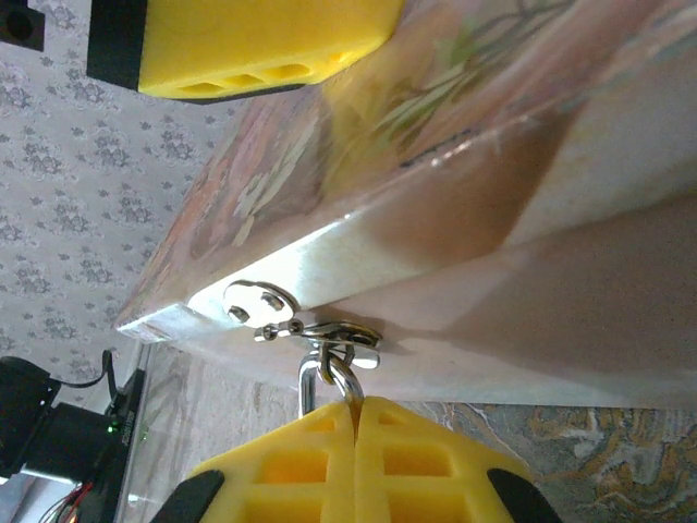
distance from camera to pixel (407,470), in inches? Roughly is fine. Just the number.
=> 3
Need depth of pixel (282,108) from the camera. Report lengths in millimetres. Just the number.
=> 127
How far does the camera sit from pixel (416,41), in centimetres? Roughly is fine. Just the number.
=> 7
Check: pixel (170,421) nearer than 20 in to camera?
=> Yes
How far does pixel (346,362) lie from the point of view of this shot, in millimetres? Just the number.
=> 97
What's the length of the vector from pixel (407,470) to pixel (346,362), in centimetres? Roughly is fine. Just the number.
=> 3
